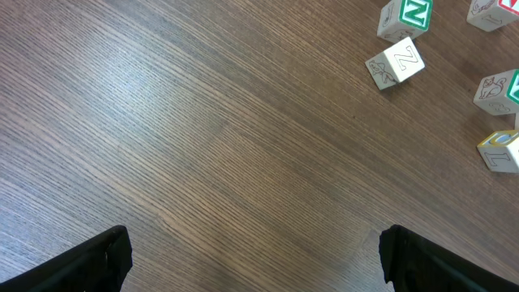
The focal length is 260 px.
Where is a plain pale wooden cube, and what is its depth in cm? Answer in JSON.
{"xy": [397, 63], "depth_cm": 22.4}
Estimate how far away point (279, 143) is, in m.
0.234
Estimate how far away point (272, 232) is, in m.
0.228
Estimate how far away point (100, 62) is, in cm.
21.0
